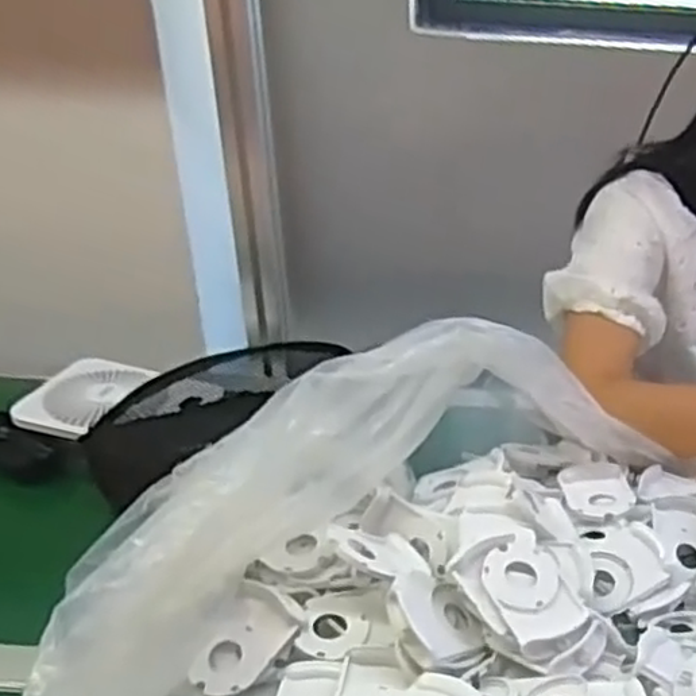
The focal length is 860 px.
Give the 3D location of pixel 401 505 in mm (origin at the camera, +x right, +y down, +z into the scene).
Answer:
(43, 123, 670)

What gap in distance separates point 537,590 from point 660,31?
135.9cm

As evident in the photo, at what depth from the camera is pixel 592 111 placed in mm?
1724

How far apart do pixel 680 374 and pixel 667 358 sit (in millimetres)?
27

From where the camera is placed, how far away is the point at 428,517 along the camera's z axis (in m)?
0.65

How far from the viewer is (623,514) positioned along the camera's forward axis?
68.2 centimetres

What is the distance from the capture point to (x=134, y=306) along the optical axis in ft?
7.93

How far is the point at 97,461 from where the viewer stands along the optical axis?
830 mm

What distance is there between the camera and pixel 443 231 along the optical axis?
6.064 ft

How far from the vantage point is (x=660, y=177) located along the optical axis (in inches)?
36.80

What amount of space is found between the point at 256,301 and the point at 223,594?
0.45 m

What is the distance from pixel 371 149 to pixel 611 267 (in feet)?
3.18

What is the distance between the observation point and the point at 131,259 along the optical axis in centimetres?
233.1

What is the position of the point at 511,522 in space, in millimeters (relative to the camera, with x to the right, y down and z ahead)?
(122, 129, 621)

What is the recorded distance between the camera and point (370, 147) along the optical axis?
1.79 metres

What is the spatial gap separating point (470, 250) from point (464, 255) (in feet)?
0.05

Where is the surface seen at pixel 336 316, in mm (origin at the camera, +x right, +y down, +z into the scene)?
(-11, -58, 1931)
